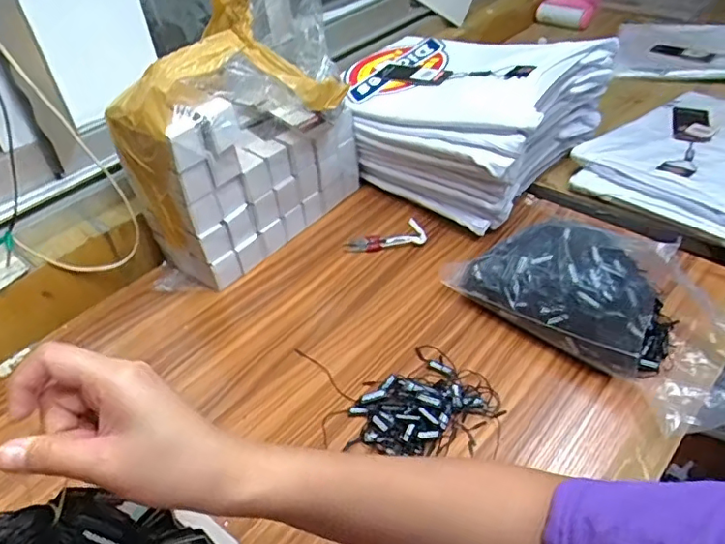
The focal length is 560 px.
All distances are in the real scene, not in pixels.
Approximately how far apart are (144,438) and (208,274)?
1.450 ft

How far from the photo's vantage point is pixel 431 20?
104.2 centimetres

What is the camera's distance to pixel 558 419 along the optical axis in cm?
53.7

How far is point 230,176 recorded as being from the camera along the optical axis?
25.79 inches

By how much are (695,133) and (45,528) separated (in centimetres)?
91.5

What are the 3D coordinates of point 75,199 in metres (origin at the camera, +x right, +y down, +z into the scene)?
(-0.371, -0.093, 0.729)

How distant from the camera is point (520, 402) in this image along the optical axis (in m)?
0.554

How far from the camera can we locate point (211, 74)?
0.573 meters

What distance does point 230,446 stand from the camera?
0.296 metres

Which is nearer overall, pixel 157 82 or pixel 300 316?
pixel 157 82

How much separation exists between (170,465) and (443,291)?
43.7 centimetres

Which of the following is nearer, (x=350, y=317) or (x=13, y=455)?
(x=13, y=455)

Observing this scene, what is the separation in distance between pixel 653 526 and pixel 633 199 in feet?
1.711

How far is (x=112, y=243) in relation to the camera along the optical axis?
0.726 m

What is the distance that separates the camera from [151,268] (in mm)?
765

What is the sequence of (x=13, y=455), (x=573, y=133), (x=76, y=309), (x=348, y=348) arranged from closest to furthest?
1. (x=13, y=455)
2. (x=348, y=348)
3. (x=76, y=309)
4. (x=573, y=133)

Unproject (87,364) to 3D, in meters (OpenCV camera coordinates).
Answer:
(-0.137, 0.046, 0.281)

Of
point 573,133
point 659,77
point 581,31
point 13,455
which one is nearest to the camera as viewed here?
point 13,455

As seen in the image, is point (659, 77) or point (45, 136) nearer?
point (45, 136)

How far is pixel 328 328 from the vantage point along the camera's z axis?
2.142 ft

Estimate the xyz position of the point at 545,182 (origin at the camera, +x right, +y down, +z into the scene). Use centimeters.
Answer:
(26.3, -12.8, 80.8)

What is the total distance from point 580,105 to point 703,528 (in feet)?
2.133

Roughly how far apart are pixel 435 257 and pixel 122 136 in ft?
1.291
